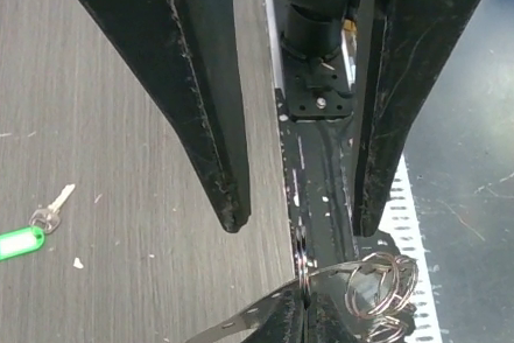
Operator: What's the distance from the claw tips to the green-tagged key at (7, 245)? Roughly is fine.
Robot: 0.39 m
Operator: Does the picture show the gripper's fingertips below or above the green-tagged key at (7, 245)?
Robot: below
